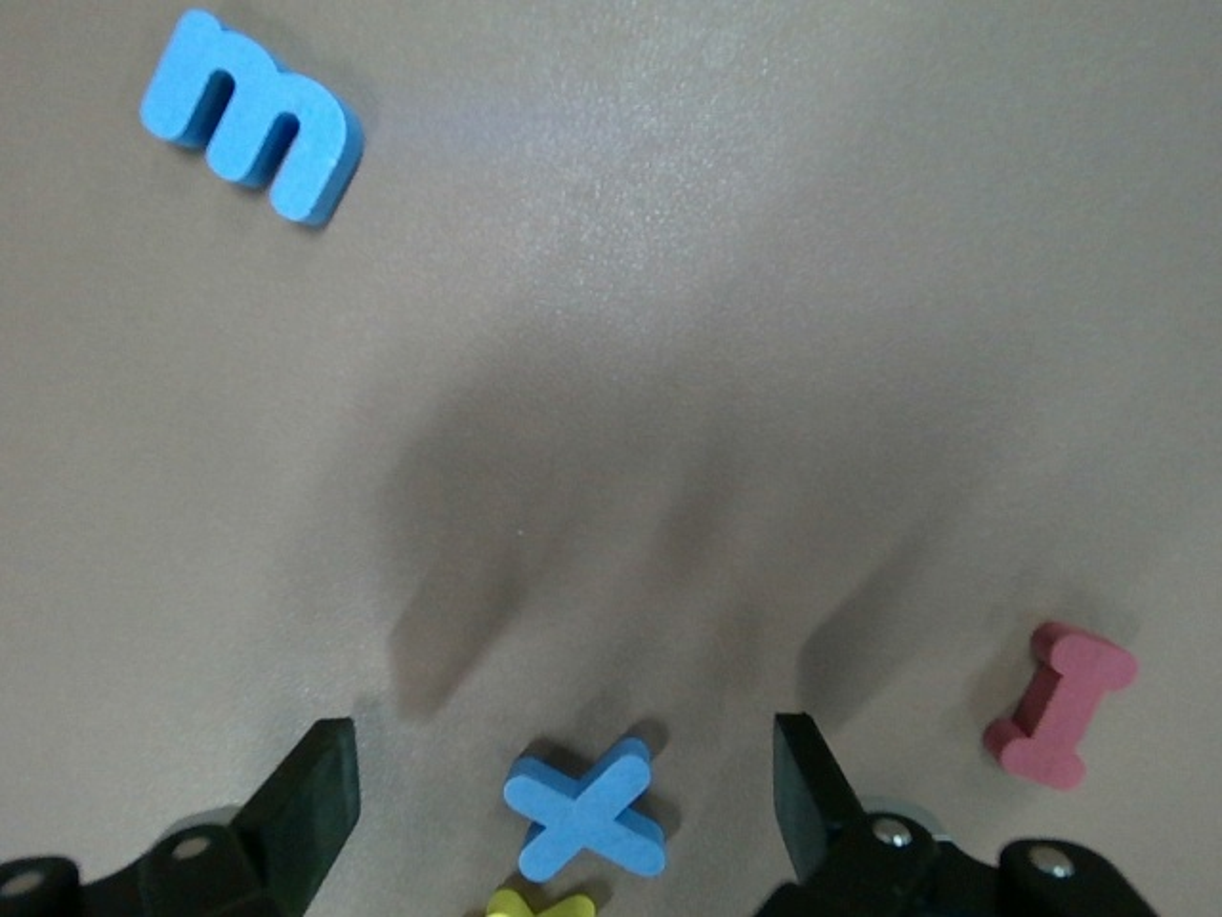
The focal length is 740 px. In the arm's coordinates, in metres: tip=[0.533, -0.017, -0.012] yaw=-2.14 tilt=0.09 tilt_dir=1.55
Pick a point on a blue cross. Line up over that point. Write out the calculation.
Blue cross: pixel (583, 812)
Spot straight below the gripper: (566, 730)
Error right in the picture ≈ 0.004 m
Error up in the picture ≈ -0.013 m
Picture right, in the arm's axes = (cos(yaw), sin(yaw)) = (cos(-2.14), sin(-2.14)) = (-0.539, -0.842)
Picture up, in the arm's axes = (-sin(yaw), cos(yaw)) = (0.842, -0.539)
Move = error right × picture right + error up × picture up = 0.004 × (-0.539, -0.842) + (-0.013) × (0.842, -0.539) = (-0.013, 0.004) m
New position = tip + move = (0.533, -0.017) + (-0.013, 0.004) = (0.520, -0.013) m
Length of the move = √((-0.013)² + 0.004²) = 0.014 m
Lined up already (within 0.02 m)? 0.014 < 0.02, so yes
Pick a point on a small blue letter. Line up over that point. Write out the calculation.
Small blue letter: pixel (222, 96)
Spot straight below the gripper: (566, 730)
Error right in the picture ≈ -0.061 m
Error up in the picture ≈ 0.132 m
Picture right, in the arm's axes = (cos(yaw), sin(yaw)) = (cos(-2.14), sin(-2.14)) = (-0.539, -0.842)
Picture up, in the arm's axes = (-sin(yaw), cos(yaw)) = (0.842, -0.539)
Move = error right × picture right + error up × picture up = -0.061 × (-0.539, -0.842) + 0.132 × (0.842, -0.539) = (0.144, -0.020) m
New position = tip + move = (0.533, -0.017) + (0.144, -0.020) = (0.677, -0.037) m
Length of the move = √(0.144² + (-0.020)²) = 0.145 m
Lined up already (within 0.02 m)? 0.145 ≥ 0.02, so no
